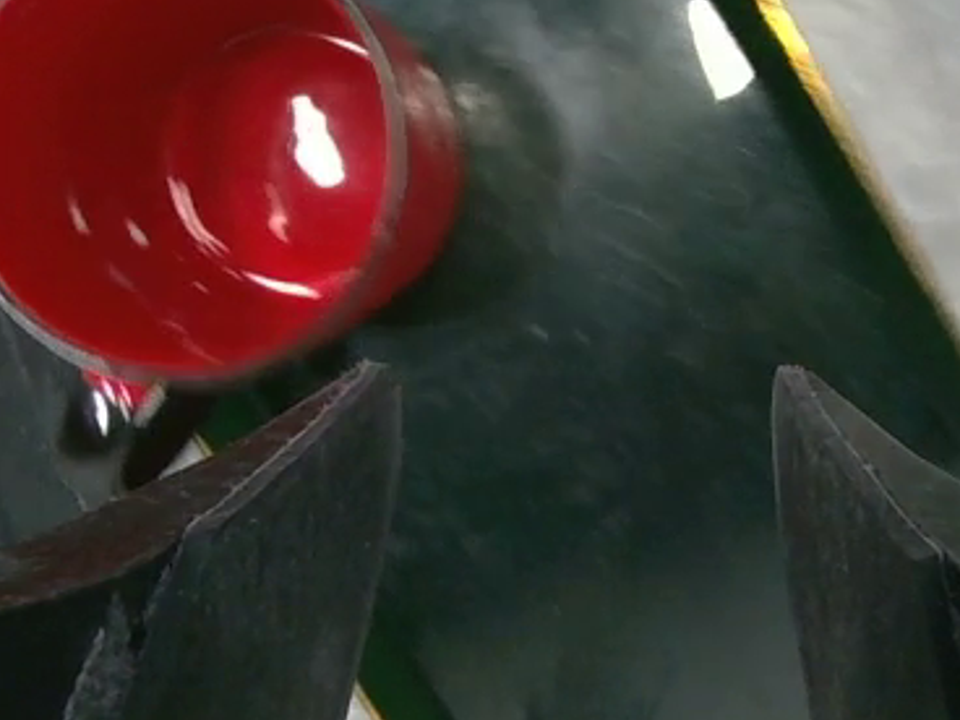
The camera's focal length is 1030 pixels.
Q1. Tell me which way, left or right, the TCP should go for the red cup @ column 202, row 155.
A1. left

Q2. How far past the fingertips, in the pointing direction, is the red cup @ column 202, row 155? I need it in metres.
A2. around 0.111 metres

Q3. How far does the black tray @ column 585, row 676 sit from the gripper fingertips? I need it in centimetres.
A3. around 16.9 centimetres

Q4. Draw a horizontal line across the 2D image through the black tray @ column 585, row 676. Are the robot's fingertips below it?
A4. no

